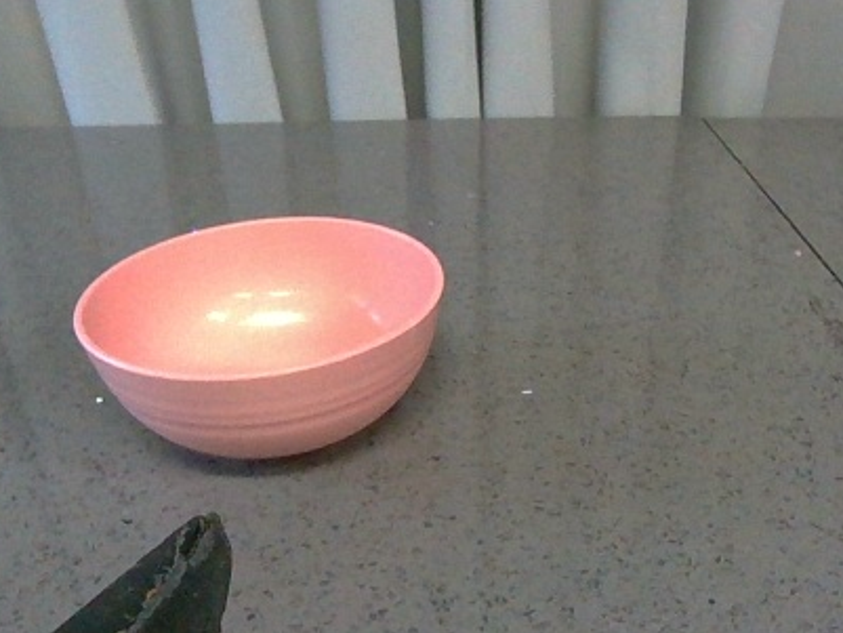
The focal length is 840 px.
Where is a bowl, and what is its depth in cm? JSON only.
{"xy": [259, 337], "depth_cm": 37.7}
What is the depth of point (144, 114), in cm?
72.0
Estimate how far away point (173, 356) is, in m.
0.351
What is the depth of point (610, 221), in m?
0.516
